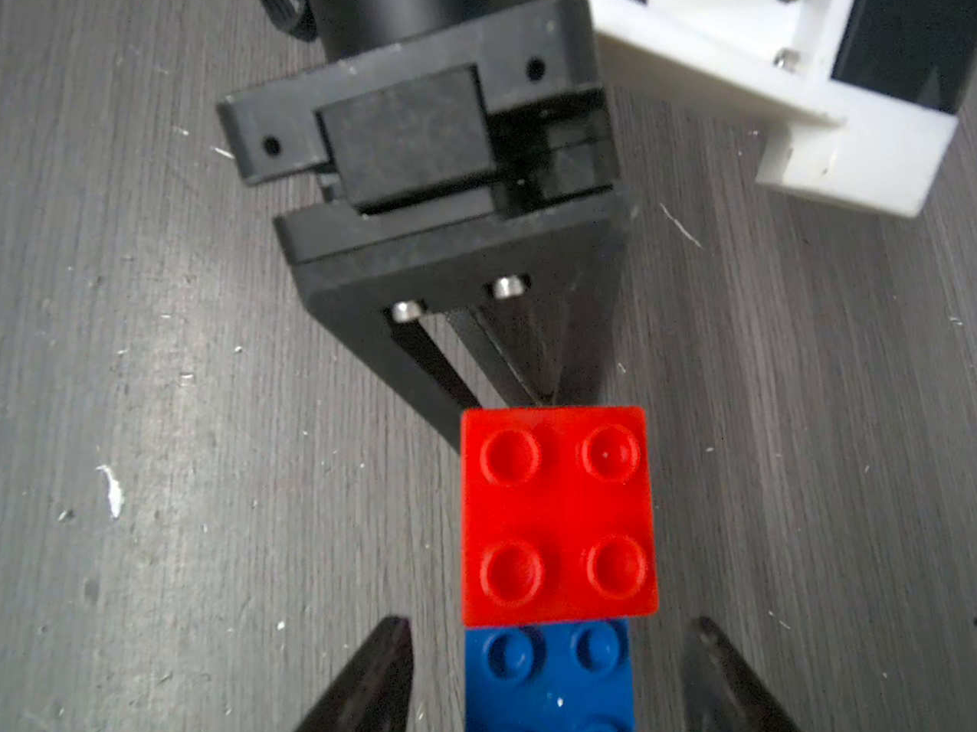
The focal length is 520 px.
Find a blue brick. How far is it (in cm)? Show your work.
Location: (548, 677)
Endpoints: (465, 718), (632, 709)
Apparent size = sqrt((632 - 465)^2 + (718 - 709)^2) = 167 px
Physical size ≈ 3.0 cm
Depth = focal length * physical size / apparent size = 520 * 3.0 / 167 = 9.3 cm
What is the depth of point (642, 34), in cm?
9.9
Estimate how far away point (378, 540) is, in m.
0.168
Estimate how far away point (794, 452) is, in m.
0.194
